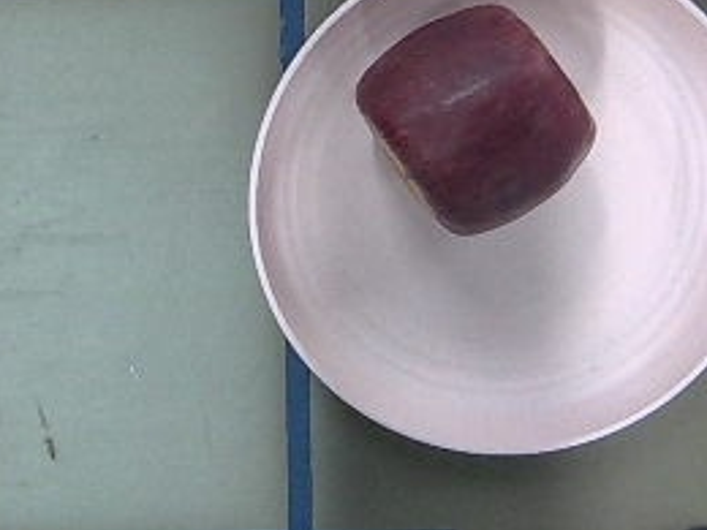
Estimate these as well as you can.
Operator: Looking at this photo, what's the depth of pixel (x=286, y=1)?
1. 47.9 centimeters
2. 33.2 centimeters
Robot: 1
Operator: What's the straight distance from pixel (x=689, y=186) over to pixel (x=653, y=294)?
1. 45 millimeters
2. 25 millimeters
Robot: 1
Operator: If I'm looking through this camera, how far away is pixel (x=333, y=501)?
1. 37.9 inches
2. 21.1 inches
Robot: 2
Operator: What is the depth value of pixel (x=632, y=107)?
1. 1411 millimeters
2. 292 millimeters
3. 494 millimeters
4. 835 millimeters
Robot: 3
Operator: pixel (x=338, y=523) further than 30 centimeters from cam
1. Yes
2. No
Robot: 1
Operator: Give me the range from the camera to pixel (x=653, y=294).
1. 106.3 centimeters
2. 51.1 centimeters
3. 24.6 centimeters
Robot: 2
